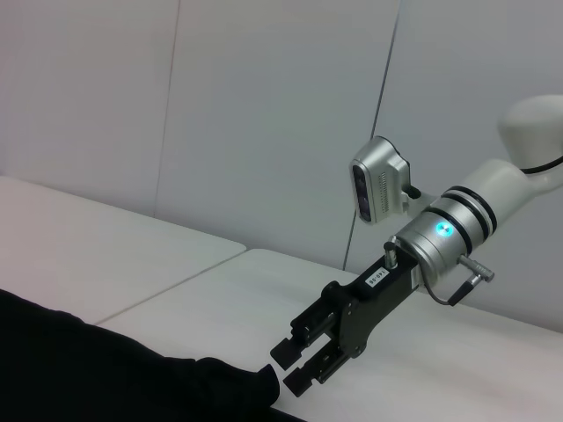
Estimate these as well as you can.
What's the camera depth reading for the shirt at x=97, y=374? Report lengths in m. 0.469
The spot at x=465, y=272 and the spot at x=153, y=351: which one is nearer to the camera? spot at x=153, y=351
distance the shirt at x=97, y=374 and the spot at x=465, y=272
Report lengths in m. 0.604
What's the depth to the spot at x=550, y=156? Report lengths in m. 0.507
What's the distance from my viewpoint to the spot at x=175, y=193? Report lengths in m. 1.002
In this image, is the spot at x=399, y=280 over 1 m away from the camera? no
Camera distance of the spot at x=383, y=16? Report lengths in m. 0.845
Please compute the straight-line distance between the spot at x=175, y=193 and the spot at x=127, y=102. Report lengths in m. 0.190
